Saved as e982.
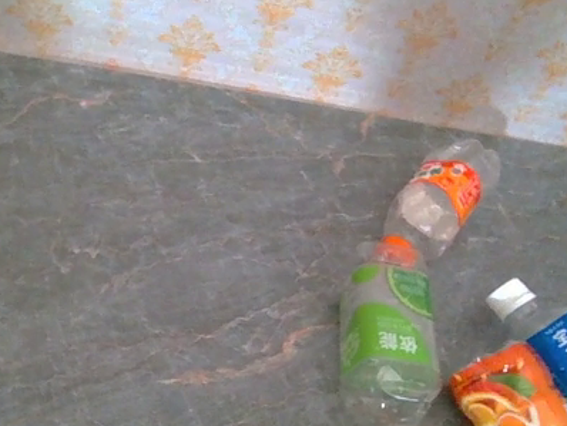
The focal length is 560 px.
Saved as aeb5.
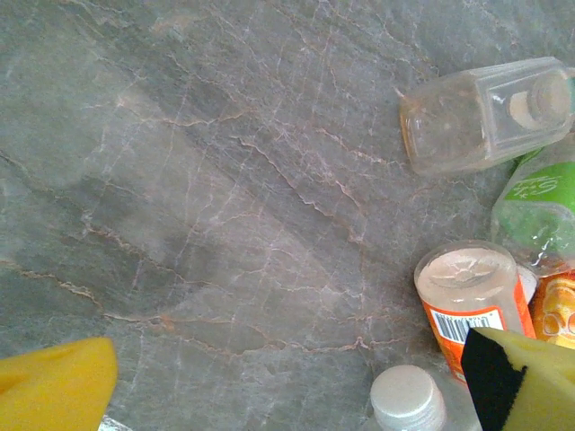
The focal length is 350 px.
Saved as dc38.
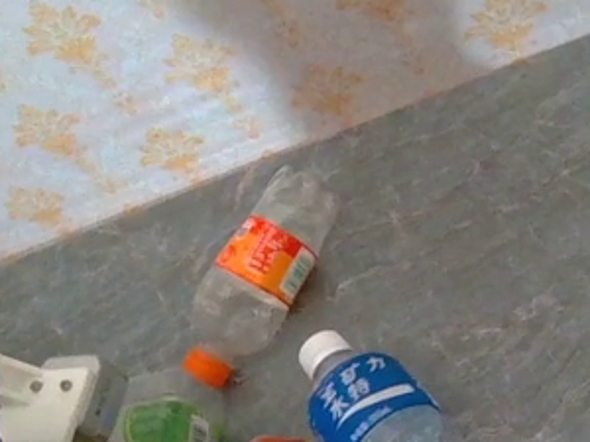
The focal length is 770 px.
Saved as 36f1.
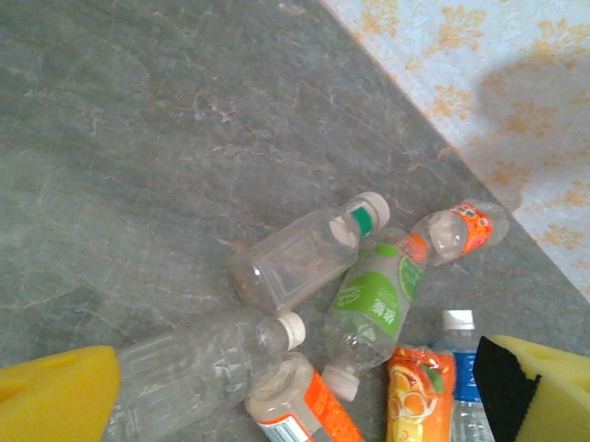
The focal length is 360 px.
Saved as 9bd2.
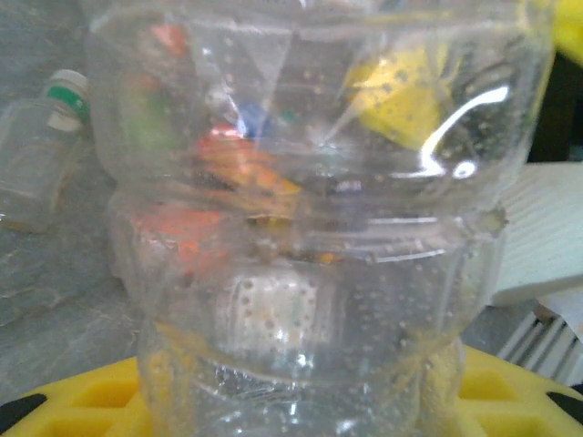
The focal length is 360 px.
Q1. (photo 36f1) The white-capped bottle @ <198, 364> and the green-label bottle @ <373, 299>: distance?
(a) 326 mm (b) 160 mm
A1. (b)

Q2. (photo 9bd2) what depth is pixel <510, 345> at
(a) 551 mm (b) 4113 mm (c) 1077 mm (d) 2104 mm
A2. (a)

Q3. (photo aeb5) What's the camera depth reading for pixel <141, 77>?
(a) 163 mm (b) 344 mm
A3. (a)

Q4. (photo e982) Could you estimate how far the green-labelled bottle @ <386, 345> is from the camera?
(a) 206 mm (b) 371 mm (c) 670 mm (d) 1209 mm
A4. (b)

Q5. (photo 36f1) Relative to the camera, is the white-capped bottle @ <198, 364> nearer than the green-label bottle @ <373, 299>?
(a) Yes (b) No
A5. (a)

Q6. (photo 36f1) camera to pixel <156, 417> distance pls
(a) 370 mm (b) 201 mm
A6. (b)

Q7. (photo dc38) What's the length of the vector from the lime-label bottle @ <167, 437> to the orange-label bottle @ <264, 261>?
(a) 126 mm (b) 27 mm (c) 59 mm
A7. (a)

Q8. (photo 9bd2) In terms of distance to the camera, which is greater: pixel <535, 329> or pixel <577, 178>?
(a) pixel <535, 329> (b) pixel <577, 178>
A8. (a)

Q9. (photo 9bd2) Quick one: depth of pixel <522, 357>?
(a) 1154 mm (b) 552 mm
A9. (b)

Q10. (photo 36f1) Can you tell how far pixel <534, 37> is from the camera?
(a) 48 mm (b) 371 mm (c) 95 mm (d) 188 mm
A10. (b)

